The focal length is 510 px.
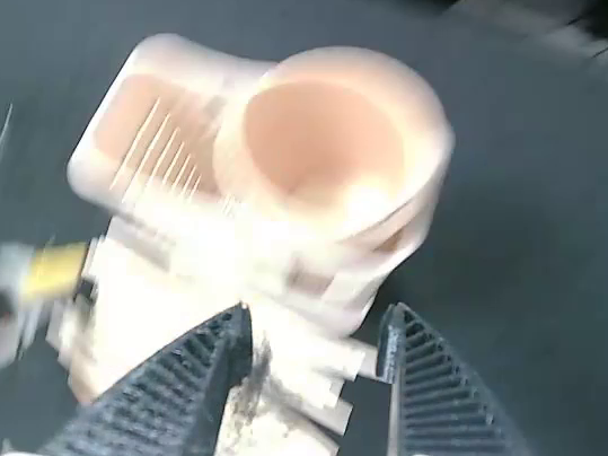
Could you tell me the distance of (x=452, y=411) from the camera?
9.2 centimetres

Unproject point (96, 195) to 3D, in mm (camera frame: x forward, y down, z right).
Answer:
(360, -23, -148)

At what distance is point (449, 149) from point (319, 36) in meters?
0.129

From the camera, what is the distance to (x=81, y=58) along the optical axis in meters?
0.390

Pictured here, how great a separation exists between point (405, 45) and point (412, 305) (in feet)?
0.627

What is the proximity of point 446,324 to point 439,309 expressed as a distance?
10 millimetres

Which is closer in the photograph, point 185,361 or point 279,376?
point 185,361

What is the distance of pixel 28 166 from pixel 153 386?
1.075 ft

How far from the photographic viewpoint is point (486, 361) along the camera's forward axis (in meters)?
0.332

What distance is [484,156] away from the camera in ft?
1.195

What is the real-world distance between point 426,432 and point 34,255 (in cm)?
33.5

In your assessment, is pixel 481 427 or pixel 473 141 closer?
pixel 481 427

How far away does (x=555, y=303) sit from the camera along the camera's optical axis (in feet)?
1.118

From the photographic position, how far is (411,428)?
0.287 feet

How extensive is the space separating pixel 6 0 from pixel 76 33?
2.76 inches

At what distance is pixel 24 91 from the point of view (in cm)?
38.3

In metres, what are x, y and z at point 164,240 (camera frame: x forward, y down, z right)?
(0.346, 0.009, -0.096)

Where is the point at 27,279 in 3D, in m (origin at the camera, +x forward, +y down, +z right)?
(0.345, 0.035, -0.190)

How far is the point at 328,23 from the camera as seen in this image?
1.286 ft

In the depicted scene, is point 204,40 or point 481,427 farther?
point 204,40

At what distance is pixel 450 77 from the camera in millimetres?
378
